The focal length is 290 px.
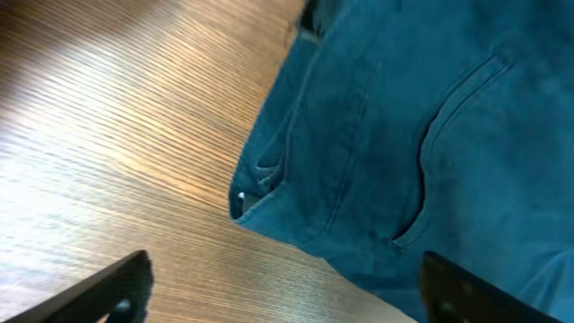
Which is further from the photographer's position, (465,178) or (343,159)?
(465,178)

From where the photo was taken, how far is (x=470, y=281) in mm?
71

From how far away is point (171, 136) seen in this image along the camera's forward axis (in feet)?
0.577

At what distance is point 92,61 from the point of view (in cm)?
15.6

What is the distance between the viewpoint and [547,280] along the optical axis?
27.5 centimetres

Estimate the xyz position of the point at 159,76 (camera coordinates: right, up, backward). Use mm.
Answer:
(-74, 49, -165)

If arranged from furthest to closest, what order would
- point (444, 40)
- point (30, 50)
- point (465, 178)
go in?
1. point (465, 178)
2. point (444, 40)
3. point (30, 50)

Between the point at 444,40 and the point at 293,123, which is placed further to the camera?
the point at 444,40

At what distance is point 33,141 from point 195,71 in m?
0.097

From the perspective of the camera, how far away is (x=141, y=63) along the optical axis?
0.162 m

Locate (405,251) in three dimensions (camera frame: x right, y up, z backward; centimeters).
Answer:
(9.0, -6.8, -22.1)

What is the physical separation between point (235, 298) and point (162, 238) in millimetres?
72

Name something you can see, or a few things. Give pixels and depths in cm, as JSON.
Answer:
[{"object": "small metal stud", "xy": [241, 196], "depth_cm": 18.9}]

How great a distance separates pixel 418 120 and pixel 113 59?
199mm

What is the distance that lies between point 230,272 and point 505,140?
239 millimetres

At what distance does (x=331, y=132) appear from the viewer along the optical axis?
183 mm

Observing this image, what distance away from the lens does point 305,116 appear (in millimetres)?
174

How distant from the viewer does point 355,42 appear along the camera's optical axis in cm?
17.6
